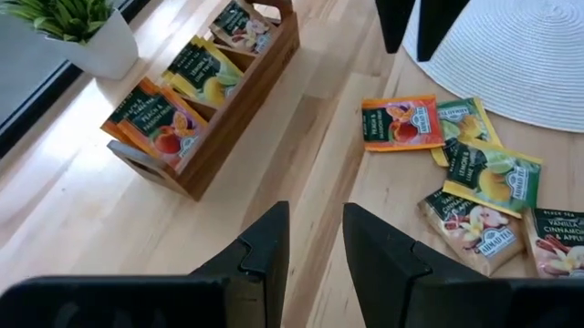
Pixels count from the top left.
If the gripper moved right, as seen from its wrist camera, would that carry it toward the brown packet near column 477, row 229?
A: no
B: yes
B

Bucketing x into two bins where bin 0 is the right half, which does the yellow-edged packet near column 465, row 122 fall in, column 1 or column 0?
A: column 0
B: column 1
A

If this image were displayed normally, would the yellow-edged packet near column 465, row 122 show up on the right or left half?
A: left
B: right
B

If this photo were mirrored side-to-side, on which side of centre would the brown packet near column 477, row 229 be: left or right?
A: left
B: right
A

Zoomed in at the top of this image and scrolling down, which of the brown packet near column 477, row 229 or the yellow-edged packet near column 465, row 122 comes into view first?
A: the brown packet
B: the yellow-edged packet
B

